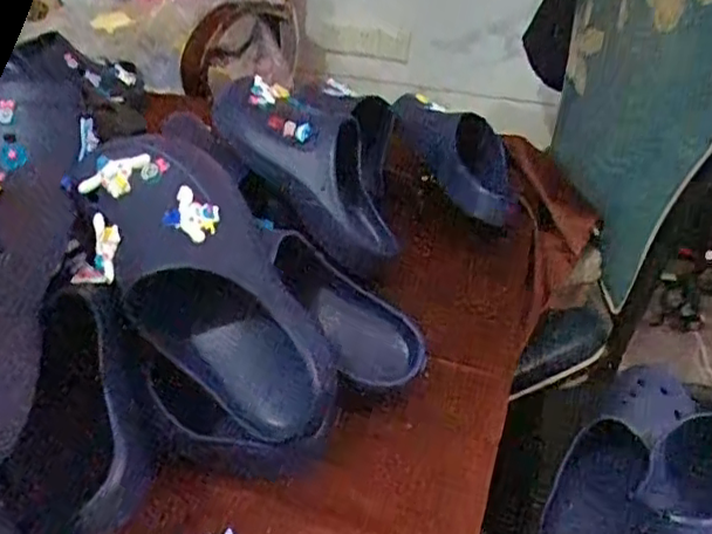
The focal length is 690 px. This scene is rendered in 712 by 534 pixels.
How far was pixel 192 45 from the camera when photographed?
66.63 inches

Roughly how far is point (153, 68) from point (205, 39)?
0.200 meters

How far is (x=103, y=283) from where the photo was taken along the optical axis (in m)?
0.553

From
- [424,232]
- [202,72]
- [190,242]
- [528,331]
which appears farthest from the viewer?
[202,72]

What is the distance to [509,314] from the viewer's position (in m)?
1.117

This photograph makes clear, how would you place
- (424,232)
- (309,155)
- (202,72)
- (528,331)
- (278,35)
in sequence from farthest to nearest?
(278,35), (202,72), (528,331), (424,232), (309,155)

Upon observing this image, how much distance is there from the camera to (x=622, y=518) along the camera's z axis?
71.8cm

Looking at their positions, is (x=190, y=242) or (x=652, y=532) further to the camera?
(x=652, y=532)

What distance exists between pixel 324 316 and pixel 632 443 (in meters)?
0.364

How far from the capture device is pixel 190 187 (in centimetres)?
58.0

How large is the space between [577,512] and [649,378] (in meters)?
0.245

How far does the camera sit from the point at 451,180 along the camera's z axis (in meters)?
1.122

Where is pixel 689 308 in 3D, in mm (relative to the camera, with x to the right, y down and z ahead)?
(858, 107, 1771)

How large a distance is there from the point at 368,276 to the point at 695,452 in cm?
42.8

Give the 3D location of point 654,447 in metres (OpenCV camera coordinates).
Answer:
(0.319, 0.193, 0.735)

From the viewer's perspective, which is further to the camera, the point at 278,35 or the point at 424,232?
the point at 278,35

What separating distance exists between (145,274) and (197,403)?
0.373ft

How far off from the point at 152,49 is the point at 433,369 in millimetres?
1389

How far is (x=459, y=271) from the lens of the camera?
106.4 centimetres

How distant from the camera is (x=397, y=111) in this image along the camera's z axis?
102.9 cm

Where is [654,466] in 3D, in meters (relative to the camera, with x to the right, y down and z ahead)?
(0.314, 0.211, 0.725)

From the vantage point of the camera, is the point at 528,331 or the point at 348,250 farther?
the point at 528,331

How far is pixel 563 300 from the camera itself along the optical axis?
1077 mm
